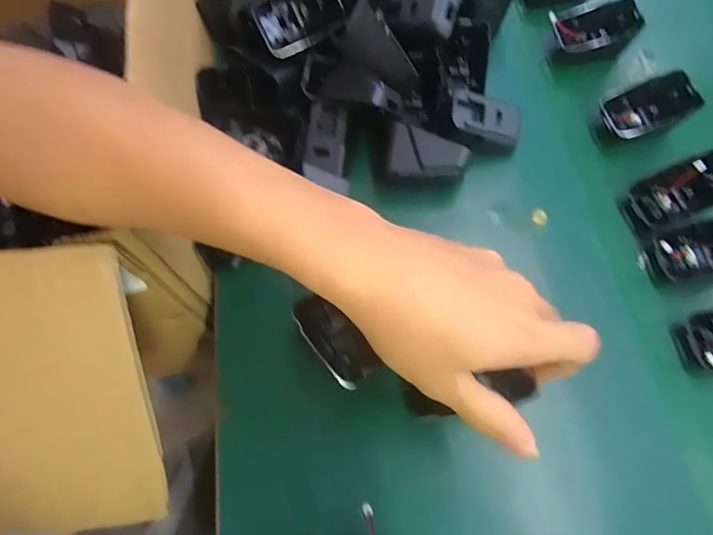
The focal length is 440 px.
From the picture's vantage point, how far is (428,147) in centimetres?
33.8

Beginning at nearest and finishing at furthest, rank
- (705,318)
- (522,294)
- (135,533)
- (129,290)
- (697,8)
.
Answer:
(522,294) < (129,290) < (705,318) < (135,533) < (697,8)

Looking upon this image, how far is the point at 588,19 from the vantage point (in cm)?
41.3

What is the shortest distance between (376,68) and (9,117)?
241 millimetres

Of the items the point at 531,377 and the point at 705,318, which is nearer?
the point at 531,377

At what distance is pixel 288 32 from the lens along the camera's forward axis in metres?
0.386

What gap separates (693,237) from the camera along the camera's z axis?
0.335m

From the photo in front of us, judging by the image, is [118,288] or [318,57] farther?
[318,57]

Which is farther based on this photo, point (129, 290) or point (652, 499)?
point (652, 499)

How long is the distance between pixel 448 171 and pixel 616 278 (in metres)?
0.689

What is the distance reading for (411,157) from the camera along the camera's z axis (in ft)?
1.116

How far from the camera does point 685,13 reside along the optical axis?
731 millimetres

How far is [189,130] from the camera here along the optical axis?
7.95 inches

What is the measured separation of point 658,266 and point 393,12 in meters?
0.290

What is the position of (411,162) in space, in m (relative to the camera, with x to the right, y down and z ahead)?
(0.042, -0.080, 0.340)

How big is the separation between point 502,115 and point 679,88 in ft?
0.486

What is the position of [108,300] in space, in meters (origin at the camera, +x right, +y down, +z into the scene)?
(-0.132, 0.017, 0.236)

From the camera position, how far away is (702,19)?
2.291 feet

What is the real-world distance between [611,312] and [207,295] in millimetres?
907

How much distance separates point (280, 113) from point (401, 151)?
0.105 metres

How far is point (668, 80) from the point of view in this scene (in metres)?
0.370

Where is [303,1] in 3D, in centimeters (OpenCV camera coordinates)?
(-4.5, -22.5, 37.8)

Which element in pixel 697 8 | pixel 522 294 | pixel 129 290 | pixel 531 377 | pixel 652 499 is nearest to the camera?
pixel 522 294
